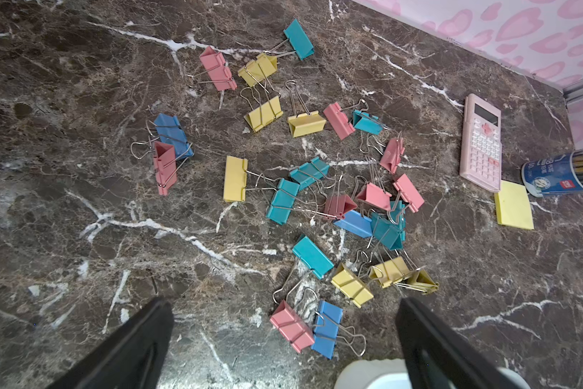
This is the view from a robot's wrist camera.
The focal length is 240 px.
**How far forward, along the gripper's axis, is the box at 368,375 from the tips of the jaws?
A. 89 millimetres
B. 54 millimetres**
A.

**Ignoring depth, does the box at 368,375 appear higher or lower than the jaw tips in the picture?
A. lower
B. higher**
A.

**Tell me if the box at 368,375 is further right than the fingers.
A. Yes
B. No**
A.

